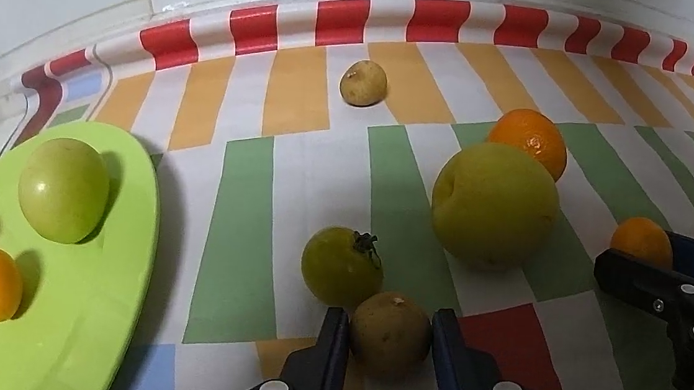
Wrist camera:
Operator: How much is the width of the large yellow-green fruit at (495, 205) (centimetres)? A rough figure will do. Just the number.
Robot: 5
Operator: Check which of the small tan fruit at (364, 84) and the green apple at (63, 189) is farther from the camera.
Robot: small tan fruit
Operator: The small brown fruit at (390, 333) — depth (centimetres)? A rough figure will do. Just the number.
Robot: 11
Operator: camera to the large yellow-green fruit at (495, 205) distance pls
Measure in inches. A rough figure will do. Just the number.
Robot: 5
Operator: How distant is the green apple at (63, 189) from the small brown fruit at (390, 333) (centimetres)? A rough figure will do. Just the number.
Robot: 15
